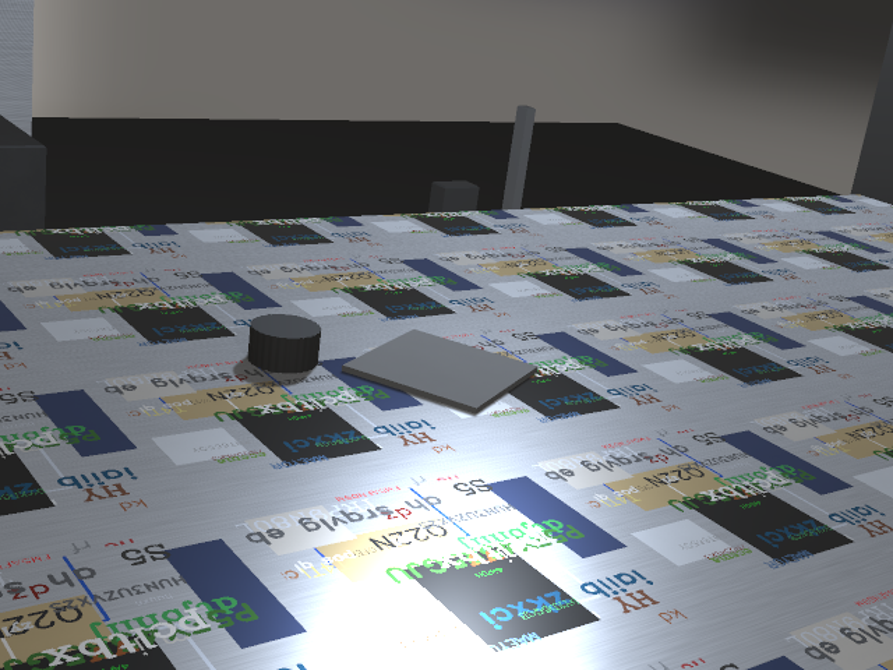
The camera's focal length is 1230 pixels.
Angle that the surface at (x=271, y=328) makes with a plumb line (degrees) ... 88
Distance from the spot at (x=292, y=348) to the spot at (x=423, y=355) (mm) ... 88
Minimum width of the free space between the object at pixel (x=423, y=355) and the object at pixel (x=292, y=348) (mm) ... 15
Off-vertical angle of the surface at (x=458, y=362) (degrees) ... 90
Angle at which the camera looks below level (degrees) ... 19
